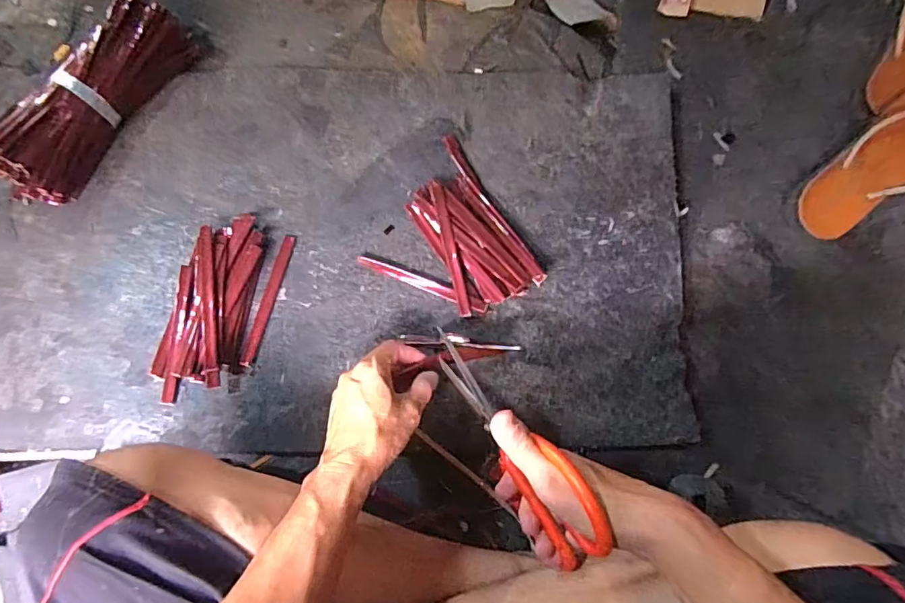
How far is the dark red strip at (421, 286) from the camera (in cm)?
55.5
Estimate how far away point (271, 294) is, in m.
0.550
